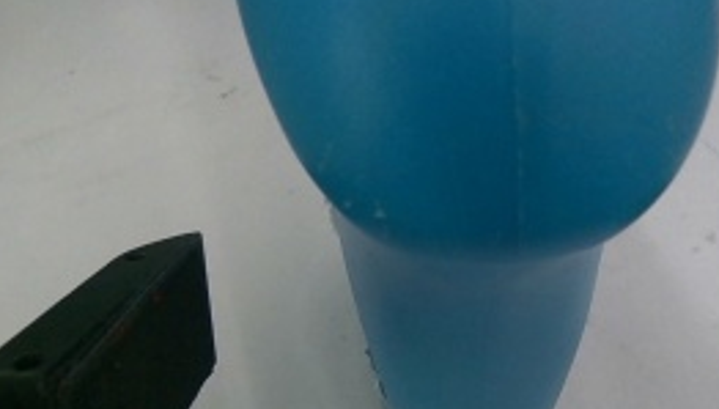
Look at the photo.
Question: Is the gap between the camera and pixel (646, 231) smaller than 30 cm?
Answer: yes

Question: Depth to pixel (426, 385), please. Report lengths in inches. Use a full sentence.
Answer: Pixel (426, 385) has a depth from the camera of 4.0 in.

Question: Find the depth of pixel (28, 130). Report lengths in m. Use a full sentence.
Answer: Looking through the camera, pixel (28, 130) is about 0.276 m away.

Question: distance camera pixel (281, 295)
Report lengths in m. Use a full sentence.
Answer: Pixel (281, 295) has a depth from the camera of 0.213 m.

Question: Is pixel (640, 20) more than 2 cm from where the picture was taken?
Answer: yes

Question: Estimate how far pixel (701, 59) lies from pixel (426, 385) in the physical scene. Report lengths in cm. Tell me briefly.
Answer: Straight-line distance, pixel (426, 385) to pixel (701, 59): 6.9 cm.

